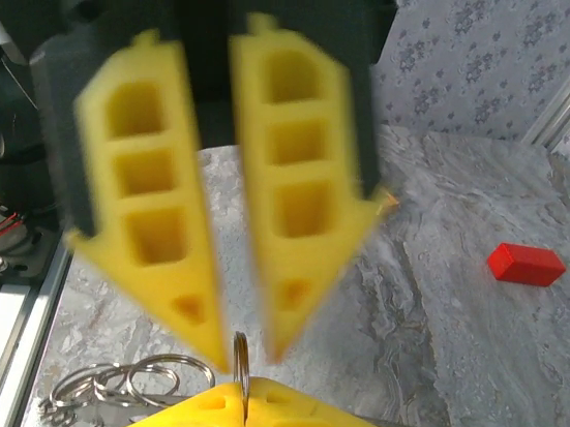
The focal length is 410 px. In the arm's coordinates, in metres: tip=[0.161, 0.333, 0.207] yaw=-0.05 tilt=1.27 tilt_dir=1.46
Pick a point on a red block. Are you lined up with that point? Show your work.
Red block: pixel (522, 264)
Spot straight below the gripper: (244, 401)
Gap right in the image ≈ 0.320 m
Gap up in the image ≈ 0.244 m
Image right, in the arm's axes = (cos(yaw), sin(yaw)) = (cos(-0.05), sin(-0.05)) = (0.999, -0.050)
Image up, in the arm's axes = (-sin(yaw), cos(yaw)) = (0.050, 0.999)
Move = gap right * image right + gap up * image up = 0.320 * (0.999, -0.050) + 0.244 * (0.050, 0.999) = (0.332, 0.228) m
New position = tip + move = (0.161, 0.333) + (0.332, 0.228) = (0.493, 0.561) m
Length of the move = sqrt(0.332^2 + 0.228^2) = 0.403 m
Lined up (within 0.02 m)? 0.403 >= 0.02, so no
